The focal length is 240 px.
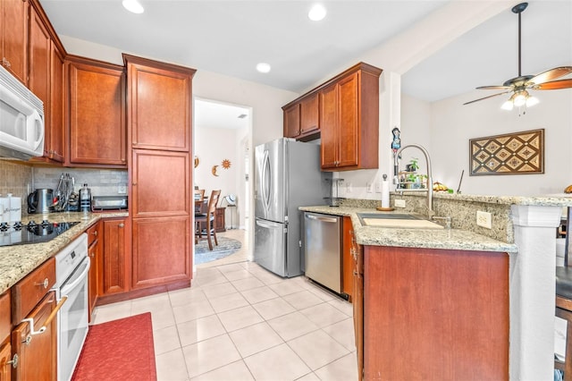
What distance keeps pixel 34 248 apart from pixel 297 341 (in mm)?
1662

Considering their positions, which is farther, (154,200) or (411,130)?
(411,130)

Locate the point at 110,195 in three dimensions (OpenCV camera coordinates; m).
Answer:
(-2.05, 0.06, 2.84)

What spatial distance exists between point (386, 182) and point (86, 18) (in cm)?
344

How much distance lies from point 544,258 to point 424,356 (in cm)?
63

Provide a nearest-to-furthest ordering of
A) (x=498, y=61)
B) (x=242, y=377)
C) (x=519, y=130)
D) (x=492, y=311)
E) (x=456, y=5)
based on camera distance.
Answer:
(x=492, y=311) < (x=242, y=377) < (x=456, y=5) < (x=498, y=61) < (x=519, y=130)

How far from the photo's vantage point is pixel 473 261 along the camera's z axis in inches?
41.1

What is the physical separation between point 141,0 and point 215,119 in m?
3.74

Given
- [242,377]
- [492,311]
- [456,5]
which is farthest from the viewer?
[456,5]

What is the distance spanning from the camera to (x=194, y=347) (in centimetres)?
176

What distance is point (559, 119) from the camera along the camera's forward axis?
3.46 meters

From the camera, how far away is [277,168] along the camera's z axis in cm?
312

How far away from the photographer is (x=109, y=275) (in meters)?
2.34

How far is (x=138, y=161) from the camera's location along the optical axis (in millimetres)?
2471

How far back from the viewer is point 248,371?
1.53 m

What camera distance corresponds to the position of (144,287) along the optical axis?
8.22ft

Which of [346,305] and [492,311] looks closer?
[492,311]

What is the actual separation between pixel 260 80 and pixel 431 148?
3603mm

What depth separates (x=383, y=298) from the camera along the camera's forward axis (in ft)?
3.71

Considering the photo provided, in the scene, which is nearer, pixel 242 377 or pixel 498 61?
pixel 242 377

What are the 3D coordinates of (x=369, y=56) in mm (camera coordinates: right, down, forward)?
(1018, -1627, 2965)

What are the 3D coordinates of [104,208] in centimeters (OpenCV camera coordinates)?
(-188, 19, 252)

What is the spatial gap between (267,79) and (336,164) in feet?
5.99
